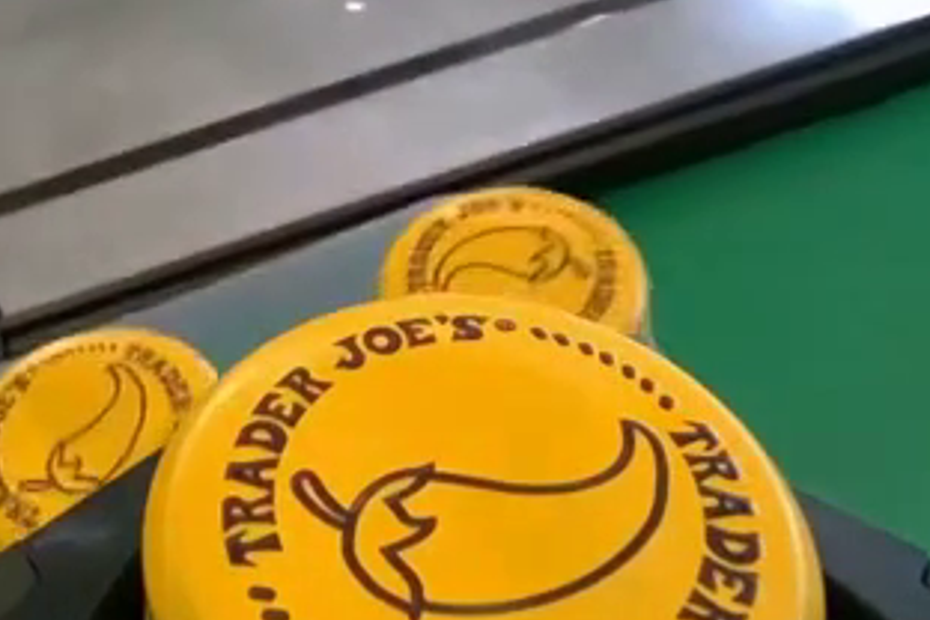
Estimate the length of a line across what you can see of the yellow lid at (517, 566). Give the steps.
Real size ≈ 4.7 cm
Opposite edges: (144, 566), (818, 566)
Size in pixels = 818 - 144 = 674 px
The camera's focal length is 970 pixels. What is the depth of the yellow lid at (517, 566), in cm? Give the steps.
Distance = focal length * real size / size in pixels = 970 * 4.7 / 674 = 6.8 cm
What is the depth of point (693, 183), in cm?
34.5
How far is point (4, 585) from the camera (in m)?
0.068
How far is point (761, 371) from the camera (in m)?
0.289
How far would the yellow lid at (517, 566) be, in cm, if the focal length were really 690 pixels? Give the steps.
Distance = focal length * real size / size in pixels = 690 * 4.7 / 674 = 4.8 cm
